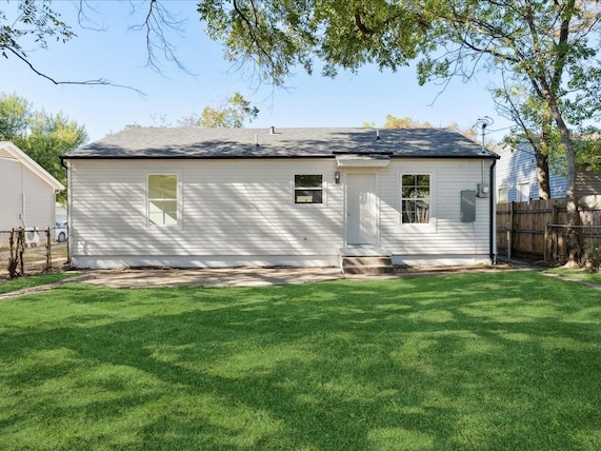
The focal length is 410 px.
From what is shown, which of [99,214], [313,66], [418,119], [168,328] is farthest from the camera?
[418,119]

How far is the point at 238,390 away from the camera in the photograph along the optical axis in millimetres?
3328

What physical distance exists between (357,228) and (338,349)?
24.7ft

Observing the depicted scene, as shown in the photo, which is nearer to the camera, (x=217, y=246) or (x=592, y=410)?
(x=592, y=410)

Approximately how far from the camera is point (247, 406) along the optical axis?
120 inches

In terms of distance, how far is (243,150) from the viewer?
11.9 m

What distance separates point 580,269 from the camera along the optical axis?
34.2ft

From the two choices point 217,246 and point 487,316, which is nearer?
point 487,316

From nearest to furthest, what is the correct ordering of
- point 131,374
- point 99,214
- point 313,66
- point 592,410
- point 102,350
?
point 592,410 < point 131,374 < point 102,350 < point 313,66 < point 99,214

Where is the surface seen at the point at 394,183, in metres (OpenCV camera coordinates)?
(2.65, -1.18, 11.63)

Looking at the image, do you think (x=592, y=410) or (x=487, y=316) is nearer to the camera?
(x=592, y=410)

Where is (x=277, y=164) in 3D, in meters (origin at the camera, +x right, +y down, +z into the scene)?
(-0.67, -1.72, 11.60)

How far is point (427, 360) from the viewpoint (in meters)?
4.00

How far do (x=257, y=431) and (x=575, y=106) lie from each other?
13.9 m

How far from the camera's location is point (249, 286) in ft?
27.7

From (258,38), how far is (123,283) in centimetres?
577

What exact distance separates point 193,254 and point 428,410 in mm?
9378

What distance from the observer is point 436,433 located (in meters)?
2.70

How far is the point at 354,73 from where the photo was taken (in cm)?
896

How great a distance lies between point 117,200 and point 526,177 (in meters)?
18.2

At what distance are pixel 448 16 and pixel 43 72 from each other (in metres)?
9.81

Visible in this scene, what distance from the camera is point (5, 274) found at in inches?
382

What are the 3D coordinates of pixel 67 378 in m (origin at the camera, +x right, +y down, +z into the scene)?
(-2.04, 1.34, 3.52)
